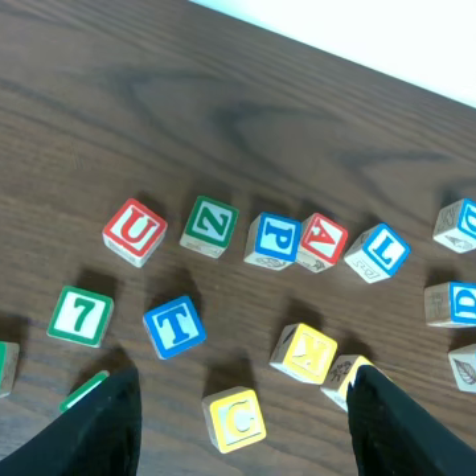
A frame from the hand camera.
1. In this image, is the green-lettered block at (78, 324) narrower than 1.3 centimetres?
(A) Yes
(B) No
(B)
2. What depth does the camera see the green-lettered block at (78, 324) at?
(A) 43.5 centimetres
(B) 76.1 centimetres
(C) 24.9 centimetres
(C)
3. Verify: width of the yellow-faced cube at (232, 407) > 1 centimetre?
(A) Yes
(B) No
(A)
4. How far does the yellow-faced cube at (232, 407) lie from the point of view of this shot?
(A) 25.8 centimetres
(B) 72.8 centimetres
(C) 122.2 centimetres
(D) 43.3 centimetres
(A)
